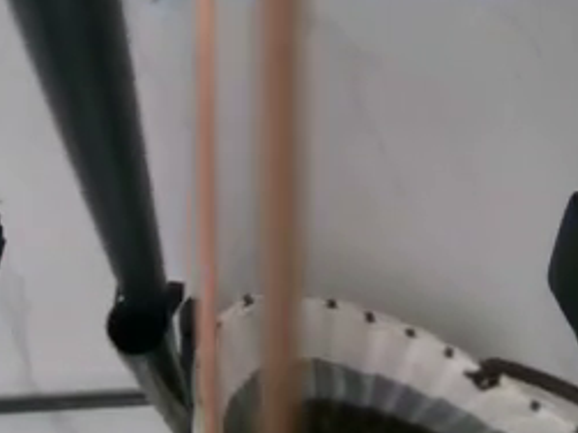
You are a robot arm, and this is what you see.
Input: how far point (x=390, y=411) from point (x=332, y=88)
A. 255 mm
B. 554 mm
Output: B
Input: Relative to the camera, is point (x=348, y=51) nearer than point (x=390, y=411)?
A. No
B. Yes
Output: A
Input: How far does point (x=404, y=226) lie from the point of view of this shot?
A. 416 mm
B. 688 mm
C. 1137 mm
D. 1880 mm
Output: C
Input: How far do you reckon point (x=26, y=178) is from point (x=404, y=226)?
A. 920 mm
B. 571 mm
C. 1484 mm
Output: B
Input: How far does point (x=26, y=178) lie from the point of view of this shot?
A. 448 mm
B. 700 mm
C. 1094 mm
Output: C
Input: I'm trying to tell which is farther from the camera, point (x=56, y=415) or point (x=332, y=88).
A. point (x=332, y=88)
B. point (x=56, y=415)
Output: A
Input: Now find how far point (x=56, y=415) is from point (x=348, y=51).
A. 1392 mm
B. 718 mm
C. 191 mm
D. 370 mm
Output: B
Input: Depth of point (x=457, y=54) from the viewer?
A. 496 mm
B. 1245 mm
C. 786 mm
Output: B
